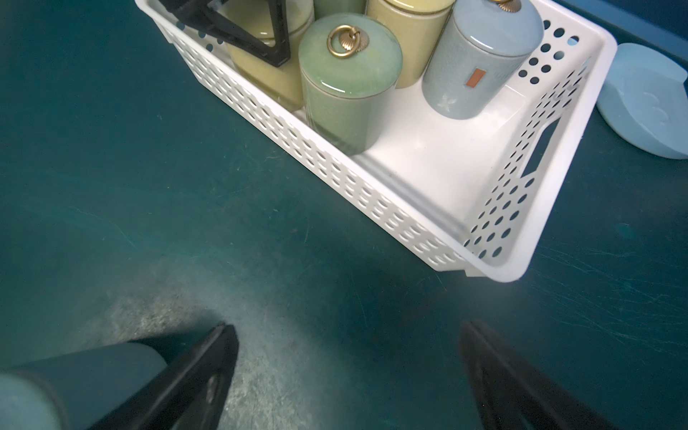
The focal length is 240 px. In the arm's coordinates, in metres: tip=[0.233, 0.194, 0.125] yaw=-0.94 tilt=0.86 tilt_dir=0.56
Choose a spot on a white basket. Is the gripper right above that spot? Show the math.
White basket: pixel (433, 182)
Going straight down, the gripper lands at: (332, 327)
Error right in the image ≈ 0.103 m
Error up in the image ≈ 0.131 m
Image right, in the arm's axes = (cos(yaw), sin(yaw)) = (cos(-0.94), sin(-0.94)) = (0.590, -0.808)
Image up, in the arm's axes = (-sin(yaw), cos(yaw)) = (0.808, 0.590)
Move = error right * image right + error up * image up = 0.103 * (0.590, -0.808) + 0.131 * (0.808, 0.590) = (0.167, -0.006) m
New position = tip + move = (0.233, 0.194) + (0.167, -0.006) = (0.400, 0.188) m
Length of the move = sqrt(0.167^2 + (-0.006)^2) = 0.167 m
Lined up (within 0.02 m)? 0.167 >= 0.02, so no
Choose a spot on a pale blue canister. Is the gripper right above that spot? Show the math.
Pale blue canister: pixel (493, 33)
Going straight down, the gripper lands at: (332, 327)
Error right in the image ≈ 0.125 m
Error up in the image ≈ 0.213 m
Image right, in the arm's axes = (cos(yaw), sin(yaw)) = (cos(-0.94), sin(-0.94)) = (0.590, -0.808)
Image up, in the arm's axes = (-sin(yaw), cos(yaw)) = (0.808, 0.590)
Move = error right * image right + error up * image up = 0.125 * (0.590, -0.808) + 0.213 * (0.808, 0.590) = (0.246, 0.025) m
New position = tip + move = (0.233, 0.194) + (0.246, 0.025) = (0.479, 0.219) m
Length of the move = sqrt(0.246^2 + 0.025^2) = 0.247 m
Lined up (within 0.02 m)? 0.247 >= 0.02, so no
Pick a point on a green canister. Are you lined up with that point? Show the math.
Green canister: pixel (349, 49)
Going straight down, the gripper lands at: (332, 327)
Error right in the image ≈ 0.003 m
Error up in the image ≈ 0.174 m
Image right, in the arm's axes = (cos(yaw), sin(yaw)) = (cos(-0.94), sin(-0.94)) = (0.590, -0.808)
Image up, in the arm's axes = (-sin(yaw), cos(yaw)) = (0.808, 0.590)
Move = error right * image right + error up * image up = 0.003 * (0.590, -0.808) + 0.174 * (0.808, 0.590) = (0.142, 0.100) m
New position = tip + move = (0.233, 0.194) + (0.142, 0.100) = (0.375, 0.294) m
Length of the move = sqrt(0.142^2 + 0.100^2) = 0.174 m
Lined up (within 0.02 m)? 0.174 >= 0.02, so no
